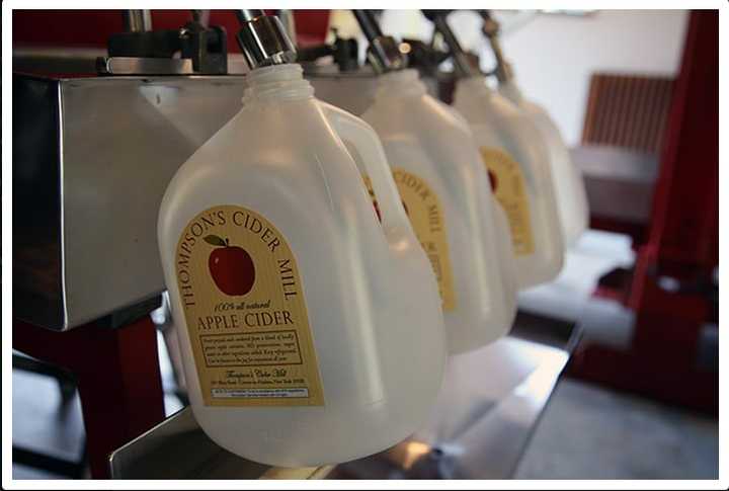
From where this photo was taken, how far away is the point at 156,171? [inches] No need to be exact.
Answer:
31 in
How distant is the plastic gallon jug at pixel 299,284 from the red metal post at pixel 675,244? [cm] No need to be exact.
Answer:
138 cm
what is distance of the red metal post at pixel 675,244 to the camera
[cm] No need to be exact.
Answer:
197 cm
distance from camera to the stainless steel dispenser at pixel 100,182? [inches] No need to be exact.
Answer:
30 in
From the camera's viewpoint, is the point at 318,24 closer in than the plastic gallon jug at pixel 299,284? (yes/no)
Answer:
No
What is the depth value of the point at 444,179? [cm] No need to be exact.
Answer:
88 cm
